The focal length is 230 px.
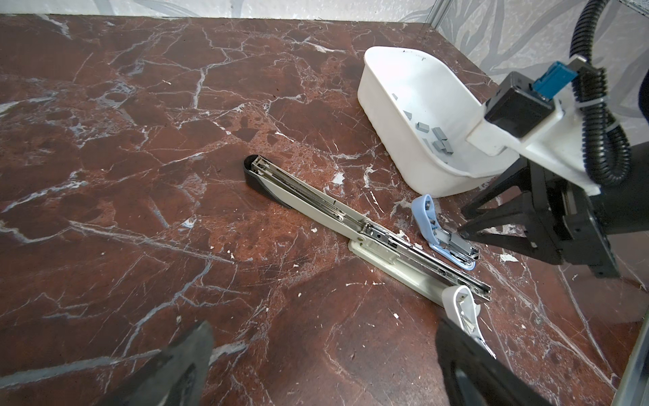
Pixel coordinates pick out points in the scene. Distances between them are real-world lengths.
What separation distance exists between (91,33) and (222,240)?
1.152 ft

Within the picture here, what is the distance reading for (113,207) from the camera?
21.1 centimetres

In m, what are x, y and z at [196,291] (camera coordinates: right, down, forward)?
(-0.109, 0.072, 0.194)

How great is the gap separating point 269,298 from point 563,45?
31.38 inches

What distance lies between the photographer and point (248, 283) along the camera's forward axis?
0.21 metres

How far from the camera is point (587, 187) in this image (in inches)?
6.24

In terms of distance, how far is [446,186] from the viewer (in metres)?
0.28

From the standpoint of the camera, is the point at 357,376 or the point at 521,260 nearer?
the point at 357,376

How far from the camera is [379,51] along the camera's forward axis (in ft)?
1.17

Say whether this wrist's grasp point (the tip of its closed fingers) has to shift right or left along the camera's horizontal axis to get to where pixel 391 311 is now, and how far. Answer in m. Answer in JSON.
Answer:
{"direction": "right", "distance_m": 0.068}

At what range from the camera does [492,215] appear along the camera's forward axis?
0.22 metres

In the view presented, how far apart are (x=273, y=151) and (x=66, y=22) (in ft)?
1.11

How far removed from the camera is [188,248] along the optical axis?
21.0 centimetres

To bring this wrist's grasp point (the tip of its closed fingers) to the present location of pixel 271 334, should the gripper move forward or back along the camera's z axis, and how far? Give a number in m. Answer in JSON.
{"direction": "forward", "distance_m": 0.099}

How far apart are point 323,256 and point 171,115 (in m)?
0.24

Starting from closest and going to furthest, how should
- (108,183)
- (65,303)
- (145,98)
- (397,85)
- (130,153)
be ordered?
(65,303)
(108,183)
(130,153)
(145,98)
(397,85)

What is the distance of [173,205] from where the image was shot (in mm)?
226

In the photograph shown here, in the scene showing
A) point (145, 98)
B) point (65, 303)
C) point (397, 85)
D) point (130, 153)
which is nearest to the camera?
point (65, 303)

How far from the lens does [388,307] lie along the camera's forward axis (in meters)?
0.23

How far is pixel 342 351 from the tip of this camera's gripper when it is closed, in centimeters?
12.9

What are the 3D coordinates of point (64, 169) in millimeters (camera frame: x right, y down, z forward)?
(-247, -28, 217)

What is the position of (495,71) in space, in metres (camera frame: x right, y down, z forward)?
(0.482, -0.341, 0.639)

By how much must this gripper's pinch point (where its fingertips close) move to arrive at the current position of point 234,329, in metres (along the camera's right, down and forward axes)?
(-0.073, 0.047, 0.094)

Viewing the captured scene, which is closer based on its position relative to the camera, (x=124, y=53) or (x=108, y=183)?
(x=108, y=183)

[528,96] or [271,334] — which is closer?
[528,96]

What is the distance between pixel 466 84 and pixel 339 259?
1.751 feet

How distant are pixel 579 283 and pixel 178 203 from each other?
1.675 feet
